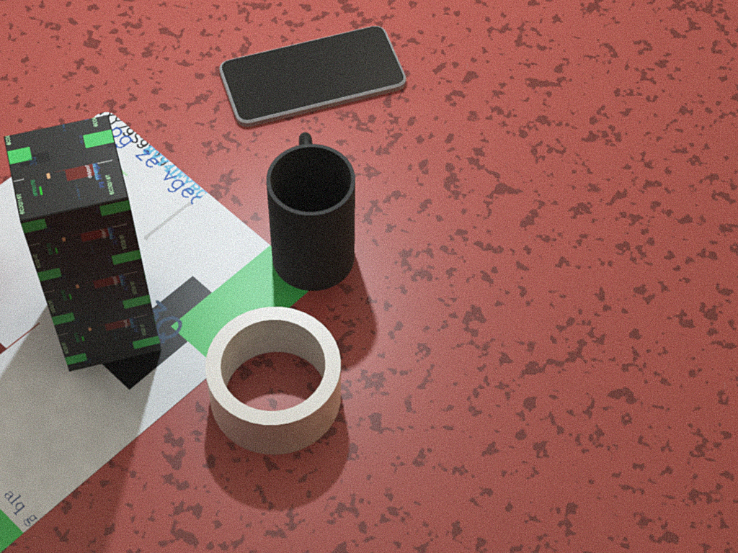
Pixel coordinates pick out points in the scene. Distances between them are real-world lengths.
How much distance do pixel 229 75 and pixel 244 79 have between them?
0.046 ft

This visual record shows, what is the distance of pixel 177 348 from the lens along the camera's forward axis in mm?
1114

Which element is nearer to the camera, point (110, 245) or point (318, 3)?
point (110, 245)

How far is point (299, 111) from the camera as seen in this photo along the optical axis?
1234 millimetres

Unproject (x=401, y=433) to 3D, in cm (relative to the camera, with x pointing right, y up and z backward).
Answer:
(2.4, -11.6, -107.8)

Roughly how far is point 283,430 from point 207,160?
281 mm

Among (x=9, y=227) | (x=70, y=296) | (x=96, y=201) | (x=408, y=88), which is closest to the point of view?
(x=96, y=201)

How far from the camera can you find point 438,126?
4.052ft

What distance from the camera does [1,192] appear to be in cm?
119.1

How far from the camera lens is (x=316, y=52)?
4.156 feet

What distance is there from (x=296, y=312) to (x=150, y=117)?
0.861ft

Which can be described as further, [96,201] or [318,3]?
[318,3]

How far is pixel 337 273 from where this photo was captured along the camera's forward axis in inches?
44.63

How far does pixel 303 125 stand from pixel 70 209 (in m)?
0.34

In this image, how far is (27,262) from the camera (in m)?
1.15

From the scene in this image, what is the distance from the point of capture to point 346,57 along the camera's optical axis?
4.149 feet

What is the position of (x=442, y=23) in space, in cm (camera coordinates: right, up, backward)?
(6.5, 22.6, -129.9)
